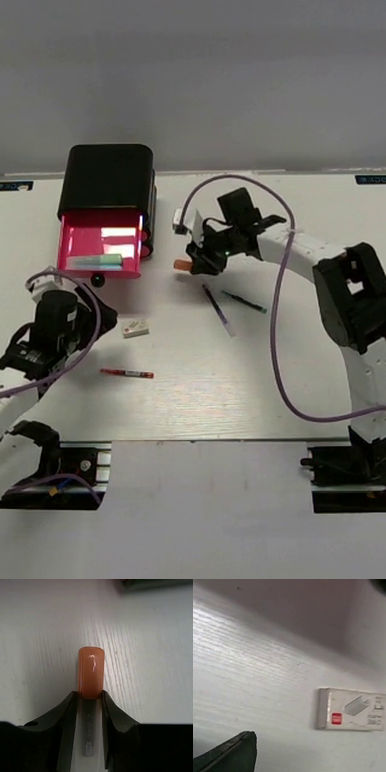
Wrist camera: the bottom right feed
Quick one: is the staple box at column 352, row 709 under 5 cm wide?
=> yes
